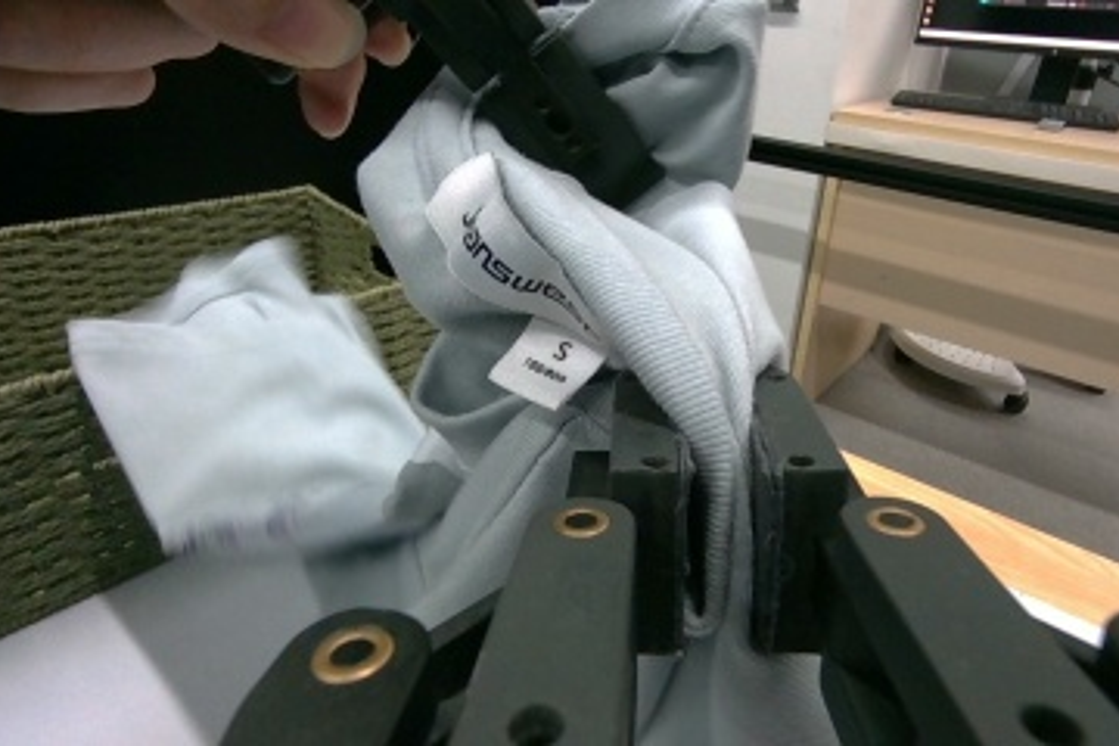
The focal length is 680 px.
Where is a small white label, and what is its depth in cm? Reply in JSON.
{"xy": [548, 365], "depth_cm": 12.6}
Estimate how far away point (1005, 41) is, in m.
1.459
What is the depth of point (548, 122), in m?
0.147
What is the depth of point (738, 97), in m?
0.144
